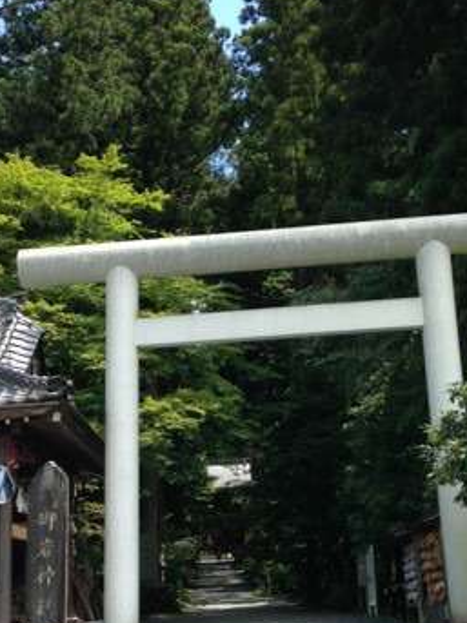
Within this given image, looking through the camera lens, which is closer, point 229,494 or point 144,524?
point 144,524

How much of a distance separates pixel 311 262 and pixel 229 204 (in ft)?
52.9

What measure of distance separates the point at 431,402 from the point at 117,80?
620 inches

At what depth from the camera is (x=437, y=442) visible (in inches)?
411

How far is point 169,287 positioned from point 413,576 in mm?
7595

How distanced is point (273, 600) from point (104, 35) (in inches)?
758

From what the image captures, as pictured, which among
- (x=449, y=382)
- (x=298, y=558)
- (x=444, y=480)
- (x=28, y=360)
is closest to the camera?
(x=444, y=480)

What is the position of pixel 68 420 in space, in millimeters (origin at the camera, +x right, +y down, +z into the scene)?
(-2137, 1406, 12378)

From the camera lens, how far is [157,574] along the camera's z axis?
2401 cm

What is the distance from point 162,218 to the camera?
27.2 m

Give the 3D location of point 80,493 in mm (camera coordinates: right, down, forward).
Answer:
(-3268, 3883, 20376)

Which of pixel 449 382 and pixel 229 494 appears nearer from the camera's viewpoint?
pixel 449 382

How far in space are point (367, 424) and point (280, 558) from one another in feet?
36.0

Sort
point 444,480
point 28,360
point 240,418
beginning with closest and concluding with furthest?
point 444,480 < point 28,360 < point 240,418

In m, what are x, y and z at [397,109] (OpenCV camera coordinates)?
(2.72, -3.34, 16.80)

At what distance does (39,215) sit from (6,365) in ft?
23.4

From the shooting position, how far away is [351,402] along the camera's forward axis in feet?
71.0

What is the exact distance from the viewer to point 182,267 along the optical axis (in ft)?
45.7

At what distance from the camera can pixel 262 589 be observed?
126 feet

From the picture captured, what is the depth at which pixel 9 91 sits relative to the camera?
2532 cm

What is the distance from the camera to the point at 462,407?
1030 cm

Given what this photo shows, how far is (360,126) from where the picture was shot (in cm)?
1765

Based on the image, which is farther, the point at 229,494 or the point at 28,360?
the point at 229,494
